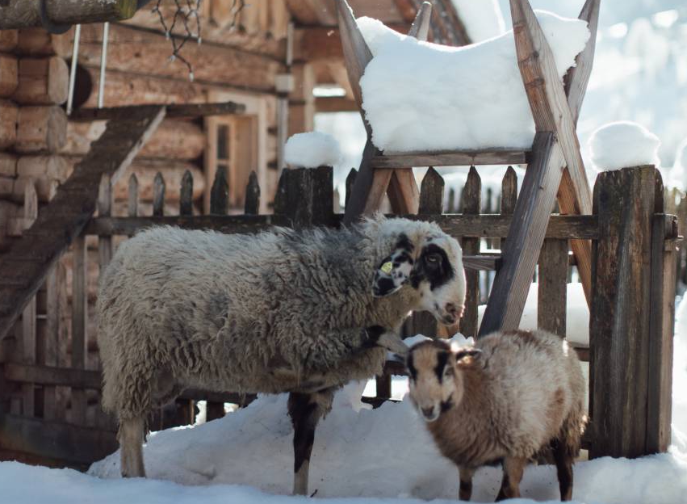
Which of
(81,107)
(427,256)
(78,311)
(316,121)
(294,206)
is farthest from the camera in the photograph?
(316,121)

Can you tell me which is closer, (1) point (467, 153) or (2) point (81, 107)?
(1) point (467, 153)

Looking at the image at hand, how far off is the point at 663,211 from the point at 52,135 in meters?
5.31

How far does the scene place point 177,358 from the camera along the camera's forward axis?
4.48 meters

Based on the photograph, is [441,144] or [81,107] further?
[81,107]

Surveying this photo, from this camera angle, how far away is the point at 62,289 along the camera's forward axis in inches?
281

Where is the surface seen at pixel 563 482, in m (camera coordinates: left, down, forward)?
(-1.02, 1.07, 4.08)

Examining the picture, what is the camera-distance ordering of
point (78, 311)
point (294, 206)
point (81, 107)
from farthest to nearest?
point (81, 107) > point (78, 311) > point (294, 206)

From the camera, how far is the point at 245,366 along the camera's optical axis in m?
4.39

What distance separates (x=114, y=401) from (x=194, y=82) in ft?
20.1

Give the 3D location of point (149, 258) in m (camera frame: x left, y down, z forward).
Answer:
(1.02, 0.04, 4.65)

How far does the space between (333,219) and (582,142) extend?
2622cm

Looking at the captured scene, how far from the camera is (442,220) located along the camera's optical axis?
16.8ft

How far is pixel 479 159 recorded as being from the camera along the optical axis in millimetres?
4741

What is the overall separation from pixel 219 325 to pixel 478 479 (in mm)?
1500

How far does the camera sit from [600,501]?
4.17 meters

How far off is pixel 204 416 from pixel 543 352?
456 centimetres

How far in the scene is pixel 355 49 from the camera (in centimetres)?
521

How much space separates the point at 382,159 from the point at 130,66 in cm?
517

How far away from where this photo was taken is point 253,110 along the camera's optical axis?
11.0m

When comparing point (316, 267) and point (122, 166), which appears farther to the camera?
point (122, 166)

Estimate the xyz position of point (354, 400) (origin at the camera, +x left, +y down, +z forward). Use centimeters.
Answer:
(-7, 89, 527)

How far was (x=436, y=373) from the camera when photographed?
365 centimetres
